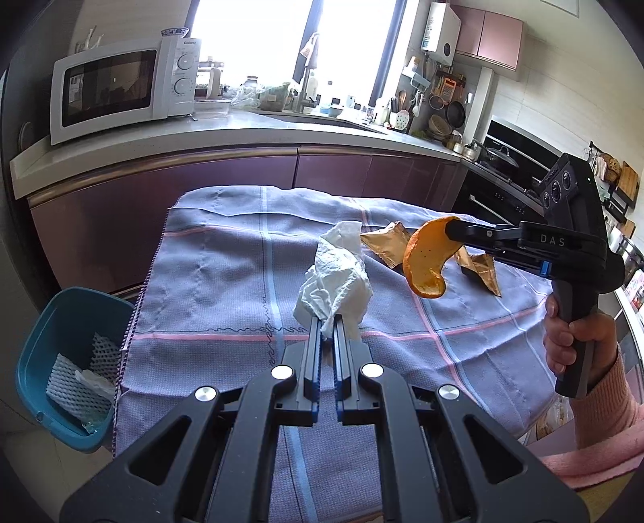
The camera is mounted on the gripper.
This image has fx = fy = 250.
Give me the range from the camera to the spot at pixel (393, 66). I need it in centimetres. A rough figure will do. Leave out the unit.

138

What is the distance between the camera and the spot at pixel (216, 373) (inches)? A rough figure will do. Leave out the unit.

6

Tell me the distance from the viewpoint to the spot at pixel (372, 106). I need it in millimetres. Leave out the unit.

1588

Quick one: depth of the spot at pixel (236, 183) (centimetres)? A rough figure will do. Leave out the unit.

57

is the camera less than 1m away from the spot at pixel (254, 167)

Yes.

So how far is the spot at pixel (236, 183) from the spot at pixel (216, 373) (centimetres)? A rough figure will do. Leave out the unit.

51

